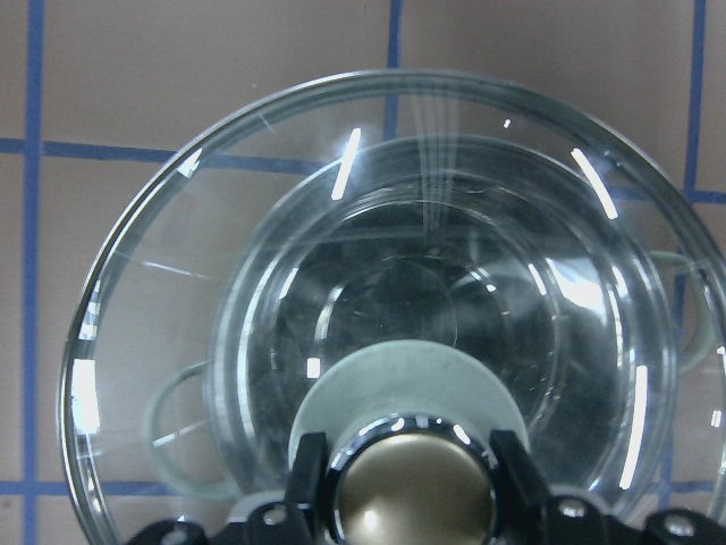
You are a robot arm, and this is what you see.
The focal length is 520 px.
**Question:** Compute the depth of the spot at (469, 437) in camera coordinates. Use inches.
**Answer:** 5.5 in.

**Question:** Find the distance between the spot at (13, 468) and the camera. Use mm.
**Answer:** It's 364 mm away.

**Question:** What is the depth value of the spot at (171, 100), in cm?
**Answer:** It's about 36.3 cm away.

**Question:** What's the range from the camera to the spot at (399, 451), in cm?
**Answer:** Around 13.8 cm.

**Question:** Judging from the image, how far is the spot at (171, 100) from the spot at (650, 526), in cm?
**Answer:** 36.4 cm or so.

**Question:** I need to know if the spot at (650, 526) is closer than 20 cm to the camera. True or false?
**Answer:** true

